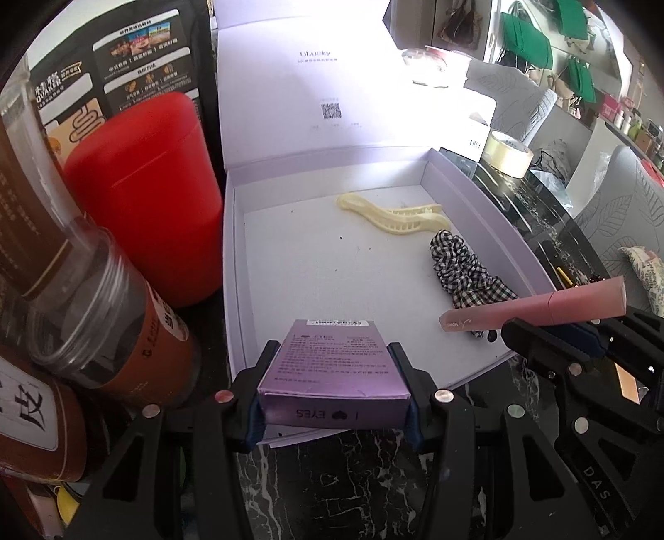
Prompt: What is the direct line distance between the point at (125, 320) and the point at (308, 394)? Report lengths in cm. No need to be exact. Just the number.
Response: 9

Prompt: I want to know how far the point at (508, 186) is from the camera. Report lengths in cm. No need to be exact. Just the number.
Response: 31

Prompt: Please tell me whether the point at (327, 95) or the point at (308, 394) is farther from the camera.
Response: point at (327, 95)

Prompt: For the point at (321, 465) and the point at (125, 320), how much farther from the camera is the first? Report lengths in cm. No need to be exact. Just the number.
Response: 4

Prompt: How much distance separates the camera from the point at (135, 303)? Report lengths in cm. No need to be exact. Just the number.
Response: 10

Prompt: Estimate depth: the point at (425, 447). Report lengths in cm. No need to be exact. Just the number.
Response: 6

